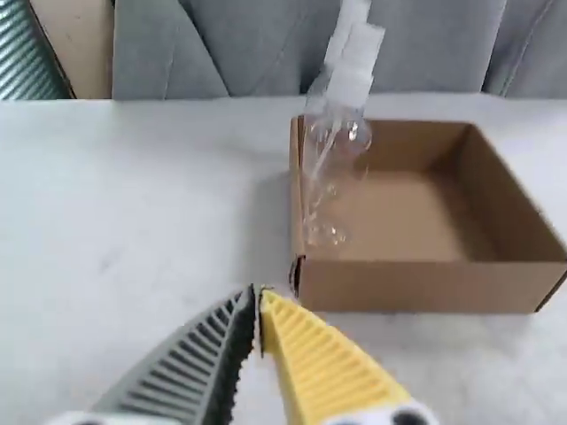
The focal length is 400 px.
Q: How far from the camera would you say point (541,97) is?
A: Measured from the camera, point (541,97) is 55.3 cm away.
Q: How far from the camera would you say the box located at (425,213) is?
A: Measured from the camera, the box located at (425,213) is 36.7 cm away.
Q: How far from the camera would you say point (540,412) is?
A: Measured from the camera, point (540,412) is 22.8 cm away.
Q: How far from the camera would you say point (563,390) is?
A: Measured from the camera, point (563,390) is 23.7 cm away.
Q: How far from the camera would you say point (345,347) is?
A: Measured from the camera, point (345,347) is 10.6 cm away.
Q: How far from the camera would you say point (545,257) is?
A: Measured from the camera, point (545,257) is 26.1 cm away.
